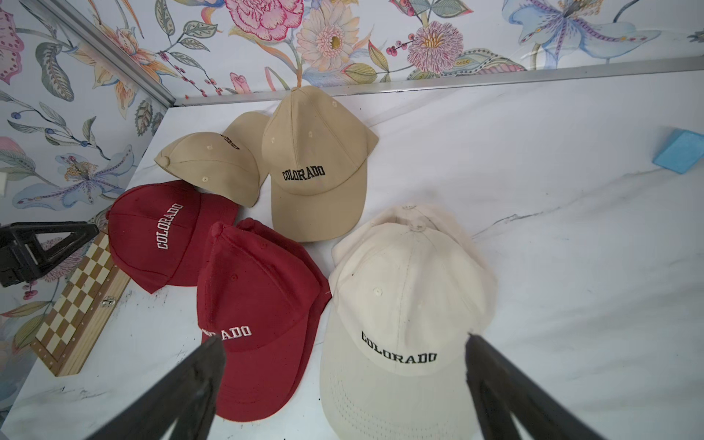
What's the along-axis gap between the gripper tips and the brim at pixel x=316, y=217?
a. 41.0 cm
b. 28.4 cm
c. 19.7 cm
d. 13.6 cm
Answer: b
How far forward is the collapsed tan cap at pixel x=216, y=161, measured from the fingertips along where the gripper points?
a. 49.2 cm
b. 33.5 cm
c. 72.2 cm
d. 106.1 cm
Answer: b
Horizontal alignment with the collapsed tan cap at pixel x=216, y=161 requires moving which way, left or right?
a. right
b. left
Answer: b
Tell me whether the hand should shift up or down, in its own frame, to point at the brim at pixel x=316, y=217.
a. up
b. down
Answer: b
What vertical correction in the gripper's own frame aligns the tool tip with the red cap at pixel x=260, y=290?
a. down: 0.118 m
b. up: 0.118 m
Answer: a
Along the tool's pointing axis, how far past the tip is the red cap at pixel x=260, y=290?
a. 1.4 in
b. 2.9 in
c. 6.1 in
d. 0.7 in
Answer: c
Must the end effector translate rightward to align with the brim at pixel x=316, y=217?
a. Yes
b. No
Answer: b
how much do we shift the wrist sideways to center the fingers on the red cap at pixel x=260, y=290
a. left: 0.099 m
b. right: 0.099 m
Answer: a
